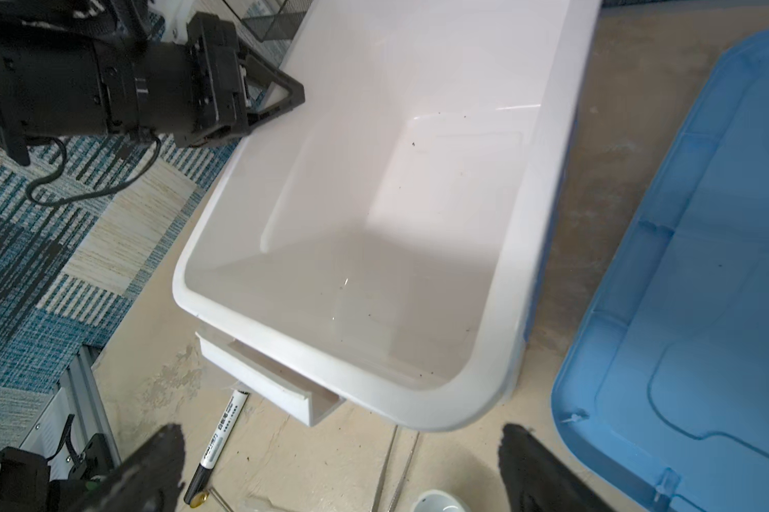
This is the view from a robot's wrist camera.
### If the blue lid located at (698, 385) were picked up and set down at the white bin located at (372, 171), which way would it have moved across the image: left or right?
left

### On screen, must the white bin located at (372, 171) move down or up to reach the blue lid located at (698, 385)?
down

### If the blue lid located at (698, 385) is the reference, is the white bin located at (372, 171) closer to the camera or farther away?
farther

